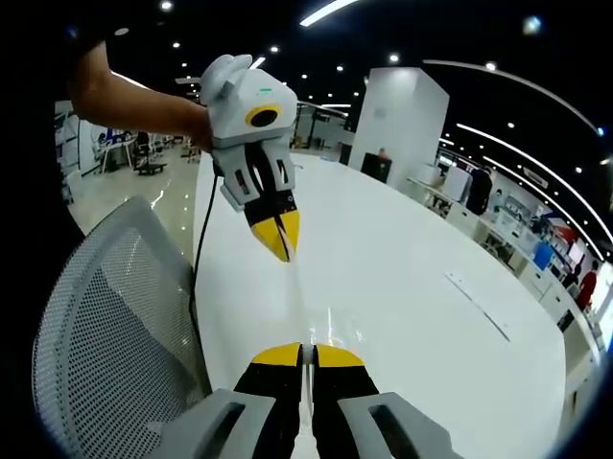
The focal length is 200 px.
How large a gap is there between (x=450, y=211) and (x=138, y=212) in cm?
232.1

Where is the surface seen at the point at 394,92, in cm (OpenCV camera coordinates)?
(117.9, -189.0, 207.9)

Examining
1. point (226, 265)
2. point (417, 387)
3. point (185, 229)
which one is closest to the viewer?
point (417, 387)

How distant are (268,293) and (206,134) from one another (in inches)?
9.57

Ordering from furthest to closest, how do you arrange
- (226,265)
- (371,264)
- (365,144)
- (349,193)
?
(365,144), (349,193), (371,264), (226,265)

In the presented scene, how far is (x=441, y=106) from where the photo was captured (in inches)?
78.98

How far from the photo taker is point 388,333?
266 millimetres

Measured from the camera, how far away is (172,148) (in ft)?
15.857

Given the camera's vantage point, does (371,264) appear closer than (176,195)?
Yes

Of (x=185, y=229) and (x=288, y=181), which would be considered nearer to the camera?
(x=288, y=181)

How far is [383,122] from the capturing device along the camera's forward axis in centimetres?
237.5

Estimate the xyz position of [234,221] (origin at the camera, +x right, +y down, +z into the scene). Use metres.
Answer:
(-0.178, -0.021, 0.479)

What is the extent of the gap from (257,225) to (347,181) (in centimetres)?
103.9

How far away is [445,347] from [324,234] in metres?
0.380

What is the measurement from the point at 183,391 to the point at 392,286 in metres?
0.397

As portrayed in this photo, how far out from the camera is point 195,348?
20.0cm

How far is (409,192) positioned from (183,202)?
300.8cm

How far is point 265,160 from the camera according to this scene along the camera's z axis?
19.1cm

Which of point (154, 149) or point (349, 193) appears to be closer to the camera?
point (349, 193)

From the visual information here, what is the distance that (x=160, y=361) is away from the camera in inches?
5.52

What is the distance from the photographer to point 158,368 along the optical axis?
13.0cm

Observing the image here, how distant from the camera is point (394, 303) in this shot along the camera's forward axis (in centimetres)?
33.1

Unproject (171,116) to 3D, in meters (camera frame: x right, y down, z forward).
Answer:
(-0.159, -0.139, 0.172)
